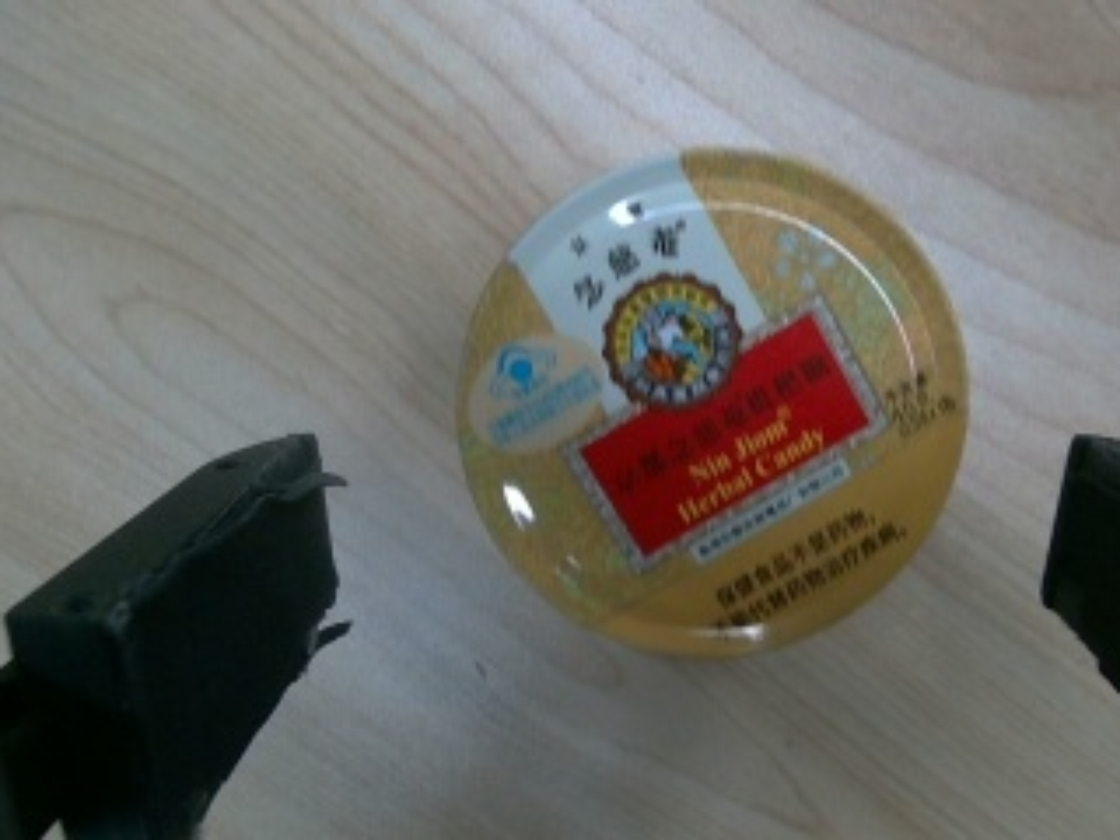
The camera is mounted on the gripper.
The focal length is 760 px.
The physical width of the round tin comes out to 6.8 cm.
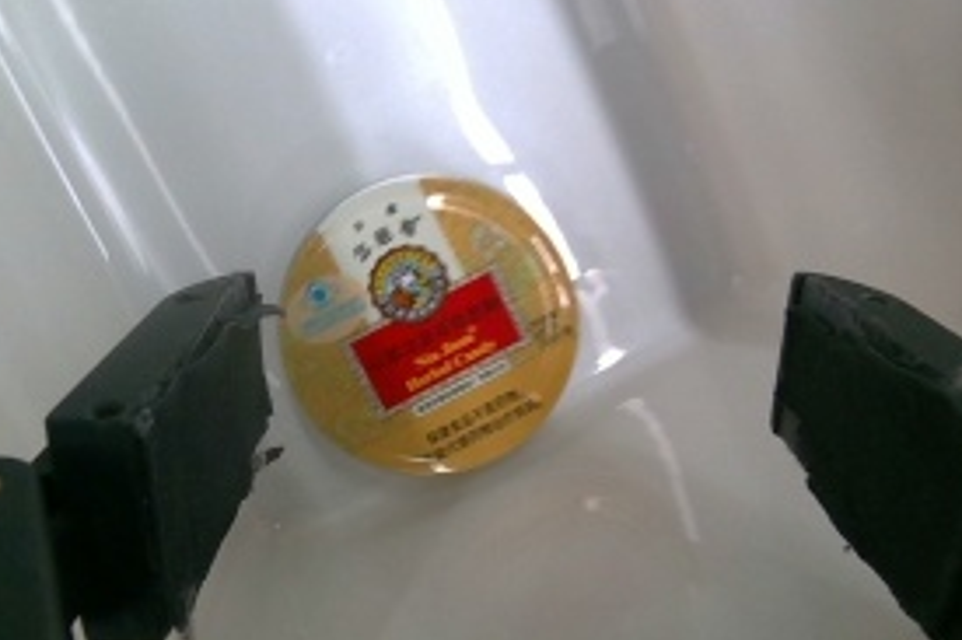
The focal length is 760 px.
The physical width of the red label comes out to 1.5 cm.
